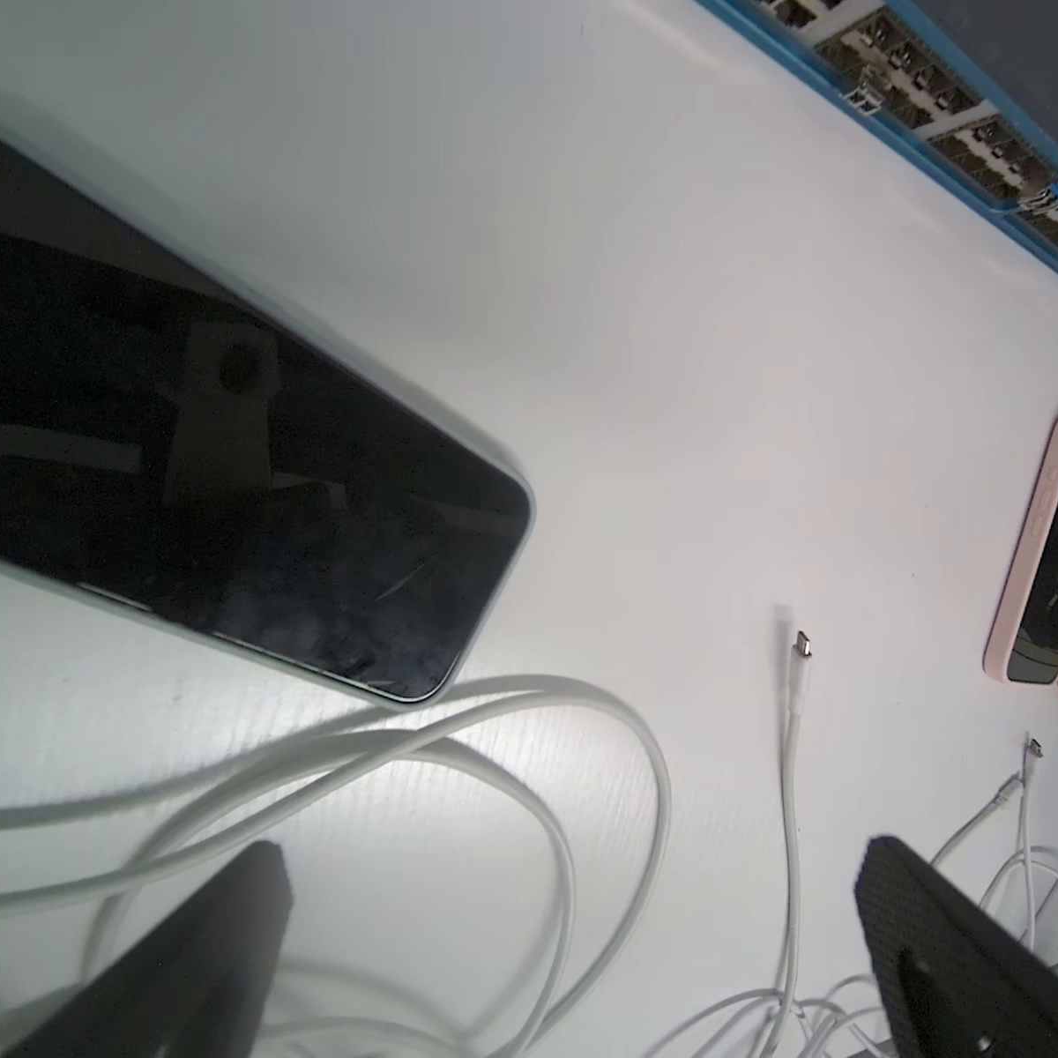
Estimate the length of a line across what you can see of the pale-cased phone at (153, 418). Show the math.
Physical size ≈ 7.1 cm
Opposite edges: (67, 586), (223, 283)
Size in the image = sqrt((223 - 67)^2 + (586 - 283)^2) = 341 px
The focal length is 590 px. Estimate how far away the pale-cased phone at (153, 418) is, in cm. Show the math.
Depth = focal length * physical size / size in the image = 590 * 7.1 / 341 = 12.3 cm
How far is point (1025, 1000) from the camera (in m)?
0.06
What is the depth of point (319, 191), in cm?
14.4
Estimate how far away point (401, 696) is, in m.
0.17
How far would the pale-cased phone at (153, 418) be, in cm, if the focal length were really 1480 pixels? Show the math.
Depth = focal length * physical size / size in the image = 1480 * 7.1 / 341 = 30.8 cm
